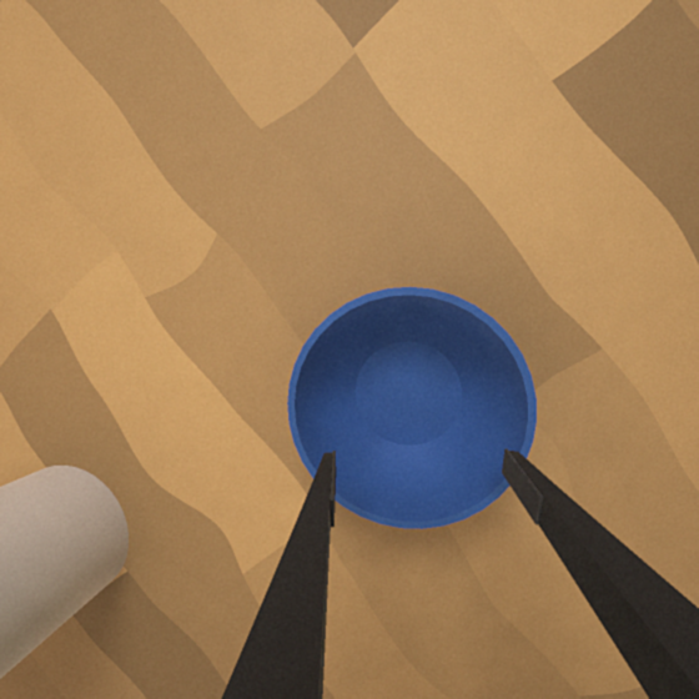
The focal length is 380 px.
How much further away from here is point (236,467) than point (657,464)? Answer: 1.4 inches
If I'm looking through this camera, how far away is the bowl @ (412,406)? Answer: 7.0 inches
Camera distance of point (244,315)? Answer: 7.6 inches
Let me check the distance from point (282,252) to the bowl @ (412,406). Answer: 3.8 inches
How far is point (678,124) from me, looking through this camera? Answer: 6.0 inches
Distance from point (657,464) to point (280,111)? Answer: 9.1 inches
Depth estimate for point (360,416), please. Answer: 7.2 inches
